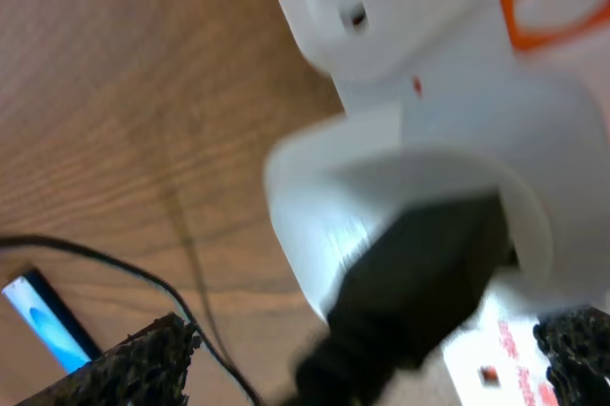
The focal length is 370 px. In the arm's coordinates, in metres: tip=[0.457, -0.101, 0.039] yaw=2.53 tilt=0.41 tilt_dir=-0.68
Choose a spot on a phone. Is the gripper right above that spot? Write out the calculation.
Phone: at (28, 292)
Spot straight below the gripper: (405, 246)
Offset right in the picture ≈ -0.305 m
Offset up in the picture ≈ -0.115 m
Picture right, in the arm's axes = (cos(yaw), sin(yaw)) = (cos(2.53), sin(2.53)) = (-0.819, 0.574)
Picture up, in the arm's axes = (-sin(yaw), cos(yaw)) = (-0.574, -0.819)
Move = offset right * picture right + offset up * picture up = -0.305 * (-0.819, 0.574) + (-0.115) * (-0.574, -0.819) = (0.316, -0.081) m
New position = tip + move = (0.457, -0.101) + (0.316, -0.081) = (0.773, -0.182) m
Length of the move = sqrt(0.316^2 + (-0.081)^2) = 0.326 m
Lined up (within 0.02 m)? 0.326 >= 0.02, so no
